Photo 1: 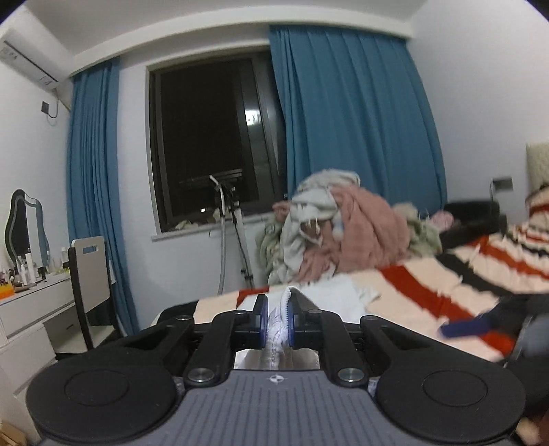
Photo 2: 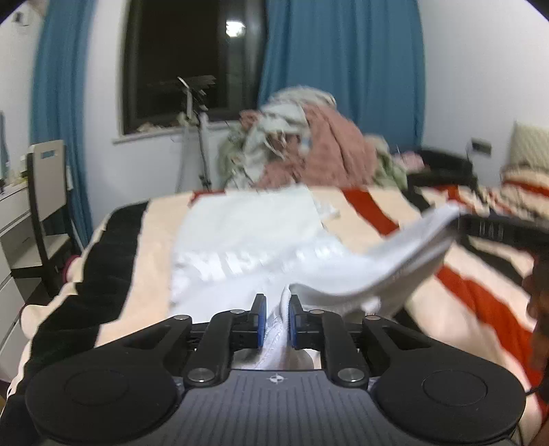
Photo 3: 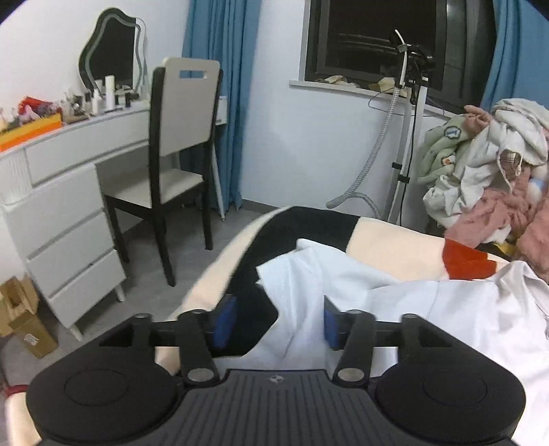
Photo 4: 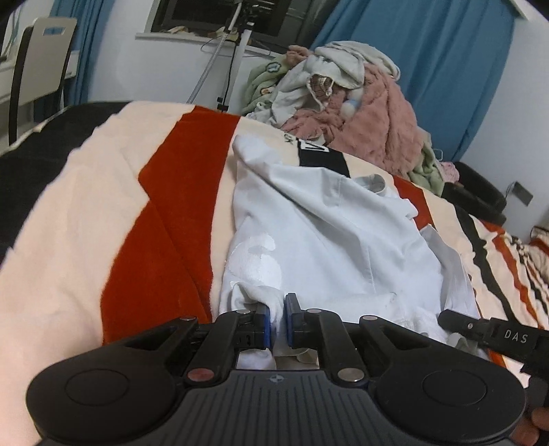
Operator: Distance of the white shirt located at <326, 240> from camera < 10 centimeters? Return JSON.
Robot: {"estimate": false}
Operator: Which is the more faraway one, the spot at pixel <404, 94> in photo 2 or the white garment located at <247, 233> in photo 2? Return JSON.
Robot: {"estimate": "spot at pixel <404, 94> in photo 2"}
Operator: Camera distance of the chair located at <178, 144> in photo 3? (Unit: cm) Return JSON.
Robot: {"estimate_cm": 85}
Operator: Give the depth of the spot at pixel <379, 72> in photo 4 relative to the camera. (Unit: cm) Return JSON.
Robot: {"estimate_cm": 84}
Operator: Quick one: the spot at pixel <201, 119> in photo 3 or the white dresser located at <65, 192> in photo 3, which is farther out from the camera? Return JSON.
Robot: {"estimate": "spot at pixel <201, 119> in photo 3"}
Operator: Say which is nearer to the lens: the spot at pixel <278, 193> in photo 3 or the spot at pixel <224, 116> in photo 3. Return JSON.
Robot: {"estimate": "spot at pixel <224, 116> in photo 3"}
